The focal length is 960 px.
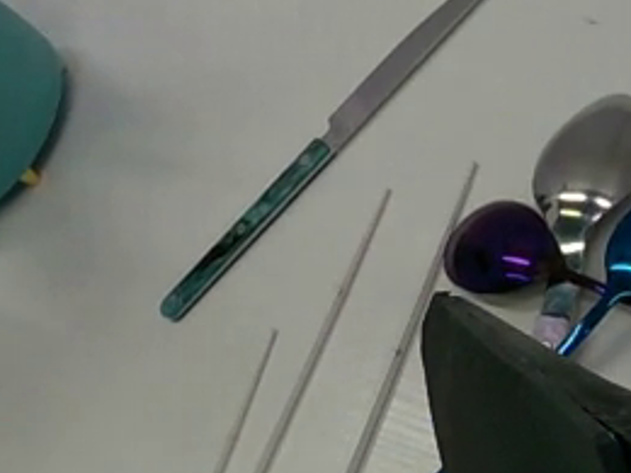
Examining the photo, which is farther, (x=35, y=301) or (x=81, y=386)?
(x=35, y=301)

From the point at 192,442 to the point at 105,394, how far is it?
0.221ft

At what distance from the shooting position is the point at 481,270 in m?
0.365

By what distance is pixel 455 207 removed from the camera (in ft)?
1.320

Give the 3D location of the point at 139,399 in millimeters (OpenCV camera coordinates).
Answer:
(-84, 78, 456)

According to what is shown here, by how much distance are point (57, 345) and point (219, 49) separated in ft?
0.615

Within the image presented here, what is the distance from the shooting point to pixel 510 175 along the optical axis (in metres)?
0.394

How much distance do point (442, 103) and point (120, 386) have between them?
0.670 ft

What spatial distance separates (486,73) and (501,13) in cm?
3.2

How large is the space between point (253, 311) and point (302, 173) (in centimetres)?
6.9

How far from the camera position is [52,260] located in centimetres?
54.3

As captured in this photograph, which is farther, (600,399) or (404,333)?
(404,333)

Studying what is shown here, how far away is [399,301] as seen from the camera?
15.64 inches

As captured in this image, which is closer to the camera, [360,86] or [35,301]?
[360,86]

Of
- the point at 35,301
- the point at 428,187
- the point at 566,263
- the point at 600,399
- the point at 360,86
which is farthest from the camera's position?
the point at 35,301

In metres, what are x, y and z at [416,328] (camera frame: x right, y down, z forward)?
(0.038, 0.036, 0.387)

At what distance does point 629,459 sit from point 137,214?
0.446 meters

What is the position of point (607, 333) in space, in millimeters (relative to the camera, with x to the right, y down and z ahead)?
(98, 33, 343)

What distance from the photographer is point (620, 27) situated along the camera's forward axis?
396mm

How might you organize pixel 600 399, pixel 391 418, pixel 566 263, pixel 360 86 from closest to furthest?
pixel 600 399, pixel 566 263, pixel 391 418, pixel 360 86

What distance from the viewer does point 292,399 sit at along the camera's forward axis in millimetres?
406

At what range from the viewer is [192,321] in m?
0.457

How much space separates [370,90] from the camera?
1.487 feet
